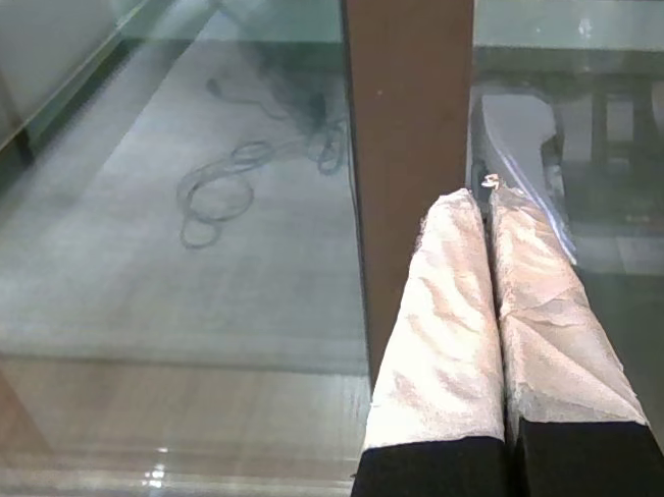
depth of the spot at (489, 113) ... 52cm
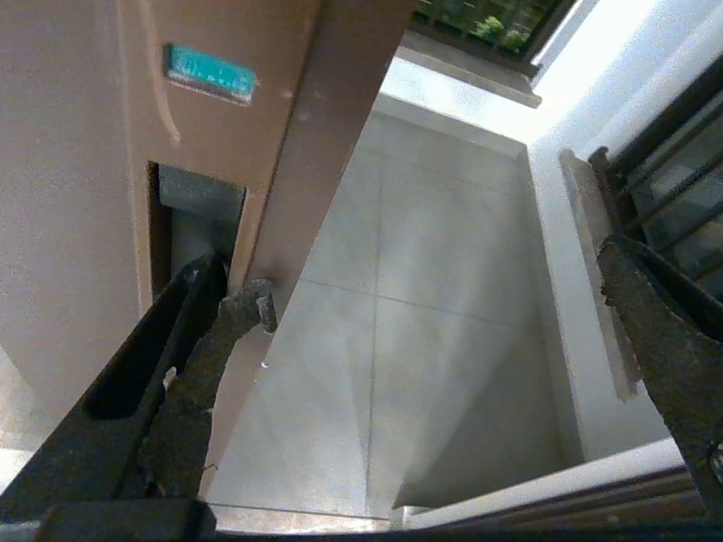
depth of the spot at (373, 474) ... 115cm
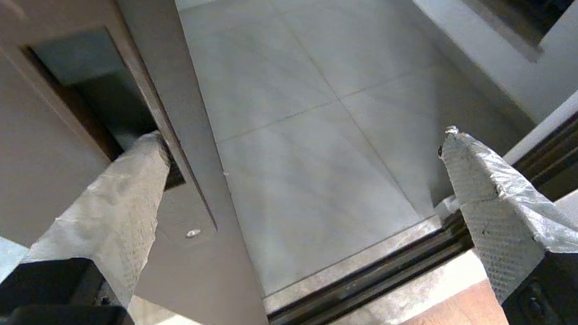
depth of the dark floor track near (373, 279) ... 114cm
